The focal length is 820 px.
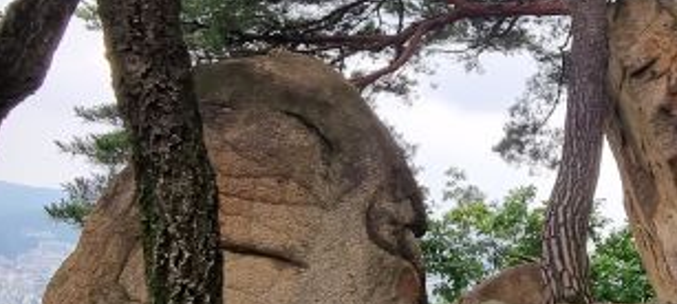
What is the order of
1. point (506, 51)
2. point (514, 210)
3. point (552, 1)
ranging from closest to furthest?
point (552, 1) < point (506, 51) < point (514, 210)

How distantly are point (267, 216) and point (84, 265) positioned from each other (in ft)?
5.39

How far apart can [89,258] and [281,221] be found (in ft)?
5.58

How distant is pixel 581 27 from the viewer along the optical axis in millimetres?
7648

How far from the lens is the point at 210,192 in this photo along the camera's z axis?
10.4ft

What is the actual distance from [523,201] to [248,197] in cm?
840

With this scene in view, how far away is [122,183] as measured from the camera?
8.16 metres

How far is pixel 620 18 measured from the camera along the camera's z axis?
814 centimetres

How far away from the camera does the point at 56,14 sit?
5.56 m

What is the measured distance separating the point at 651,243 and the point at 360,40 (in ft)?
13.4

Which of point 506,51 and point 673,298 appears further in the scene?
point 506,51

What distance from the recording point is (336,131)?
7719 millimetres

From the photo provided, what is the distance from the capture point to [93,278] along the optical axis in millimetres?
7664

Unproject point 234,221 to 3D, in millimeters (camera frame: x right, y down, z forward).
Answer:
(-823, 573, 7361)

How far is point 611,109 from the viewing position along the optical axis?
8519 millimetres

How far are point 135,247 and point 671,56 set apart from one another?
5.17 m

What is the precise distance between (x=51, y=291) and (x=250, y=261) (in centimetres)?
183

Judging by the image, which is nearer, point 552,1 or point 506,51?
point 552,1

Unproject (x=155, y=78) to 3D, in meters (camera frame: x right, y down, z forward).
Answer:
(-0.64, -0.27, 3.15)

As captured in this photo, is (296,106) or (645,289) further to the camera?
(645,289)

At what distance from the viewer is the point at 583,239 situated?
7039mm

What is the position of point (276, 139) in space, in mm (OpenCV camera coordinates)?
(-510, -120, 7642)

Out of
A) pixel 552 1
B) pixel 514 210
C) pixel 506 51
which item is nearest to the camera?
pixel 552 1
